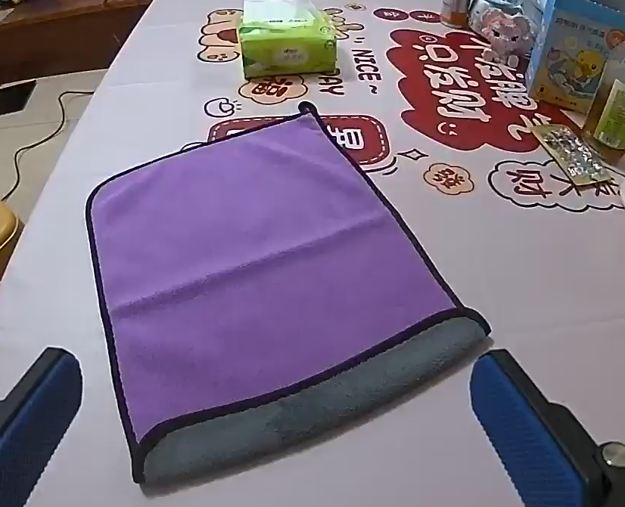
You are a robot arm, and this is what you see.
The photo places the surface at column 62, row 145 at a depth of 168.1cm.
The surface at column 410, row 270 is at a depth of 42.3cm.
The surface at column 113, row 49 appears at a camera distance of 194.7cm.
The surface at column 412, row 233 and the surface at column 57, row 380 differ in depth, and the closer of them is the surface at column 57, row 380.
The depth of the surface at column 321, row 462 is 31.8cm.
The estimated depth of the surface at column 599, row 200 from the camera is 49.4cm.
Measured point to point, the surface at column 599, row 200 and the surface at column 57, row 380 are 58.3cm apart.
